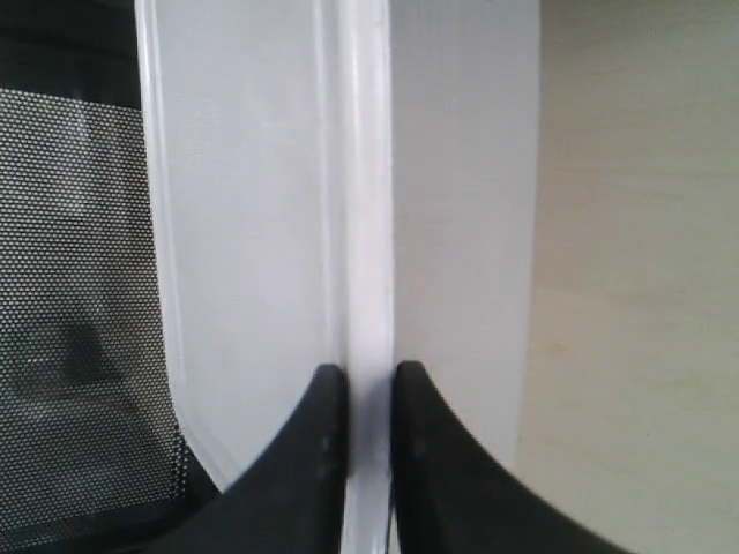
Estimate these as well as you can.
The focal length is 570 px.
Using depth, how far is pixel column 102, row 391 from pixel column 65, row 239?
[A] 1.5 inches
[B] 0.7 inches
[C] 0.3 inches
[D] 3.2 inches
[D] 3.2 inches
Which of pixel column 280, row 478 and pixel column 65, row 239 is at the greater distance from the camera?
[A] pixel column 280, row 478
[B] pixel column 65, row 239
[B] pixel column 65, row 239
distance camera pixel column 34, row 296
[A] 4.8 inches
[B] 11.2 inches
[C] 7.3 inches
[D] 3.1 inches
[B] 11.2 inches
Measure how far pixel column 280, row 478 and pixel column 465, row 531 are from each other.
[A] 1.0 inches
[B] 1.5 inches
[A] 1.0 inches
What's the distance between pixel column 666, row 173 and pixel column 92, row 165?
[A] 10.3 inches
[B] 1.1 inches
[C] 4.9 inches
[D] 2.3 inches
[A] 10.3 inches
